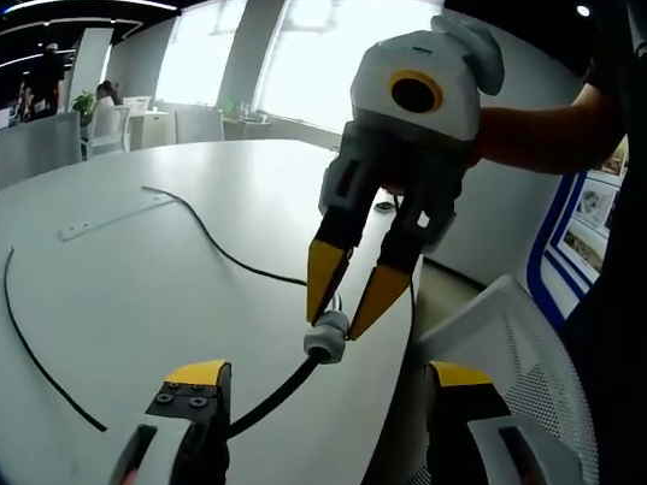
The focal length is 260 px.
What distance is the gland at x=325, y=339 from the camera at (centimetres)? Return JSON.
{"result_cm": 13.1}
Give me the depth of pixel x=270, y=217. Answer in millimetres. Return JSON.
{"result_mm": 589}
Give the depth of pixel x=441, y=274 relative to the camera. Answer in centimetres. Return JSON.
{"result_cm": 232.6}
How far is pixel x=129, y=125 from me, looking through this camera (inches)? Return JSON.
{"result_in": 92.7}
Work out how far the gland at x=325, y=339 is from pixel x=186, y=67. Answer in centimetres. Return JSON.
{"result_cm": 478.8}
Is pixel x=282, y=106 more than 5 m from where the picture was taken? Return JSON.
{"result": false}
